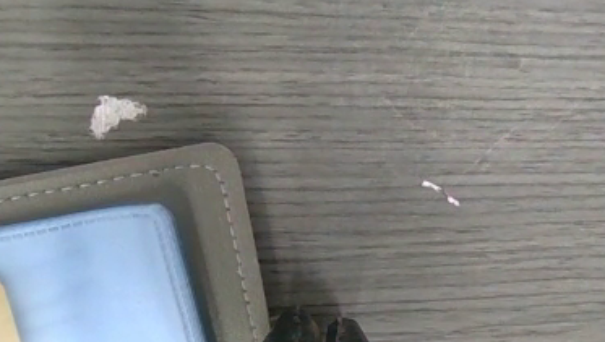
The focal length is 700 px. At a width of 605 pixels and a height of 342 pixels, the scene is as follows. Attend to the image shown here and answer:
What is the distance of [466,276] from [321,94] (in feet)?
0.173

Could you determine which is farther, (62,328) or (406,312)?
(406,312)

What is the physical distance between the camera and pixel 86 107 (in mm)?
128

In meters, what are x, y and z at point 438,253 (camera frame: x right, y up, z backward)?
(0.029, -0.018, -0.149)

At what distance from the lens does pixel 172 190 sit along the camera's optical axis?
5.21 inches

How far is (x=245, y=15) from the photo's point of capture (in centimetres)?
12.6

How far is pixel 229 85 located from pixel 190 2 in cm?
1.5

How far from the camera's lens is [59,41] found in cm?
12.3

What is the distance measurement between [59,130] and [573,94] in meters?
0.098

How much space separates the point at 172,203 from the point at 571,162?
82 millimetres

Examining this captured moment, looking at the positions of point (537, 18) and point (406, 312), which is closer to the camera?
point (537, 18)

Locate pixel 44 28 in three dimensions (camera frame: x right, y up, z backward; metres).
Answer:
(-0.043, 0.023, -0.122)

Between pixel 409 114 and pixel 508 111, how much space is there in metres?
0.020

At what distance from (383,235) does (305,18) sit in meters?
0.047

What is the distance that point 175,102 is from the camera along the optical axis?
0.130 m

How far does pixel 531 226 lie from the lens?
0.149 m

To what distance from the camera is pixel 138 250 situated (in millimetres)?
129

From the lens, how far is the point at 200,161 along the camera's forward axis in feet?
0.435

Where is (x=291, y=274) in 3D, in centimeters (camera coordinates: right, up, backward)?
(-0.2, -2.2, -14.6)

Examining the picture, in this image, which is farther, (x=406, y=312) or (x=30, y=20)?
(x=406, y=312)

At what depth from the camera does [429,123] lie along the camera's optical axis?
0.452 ft
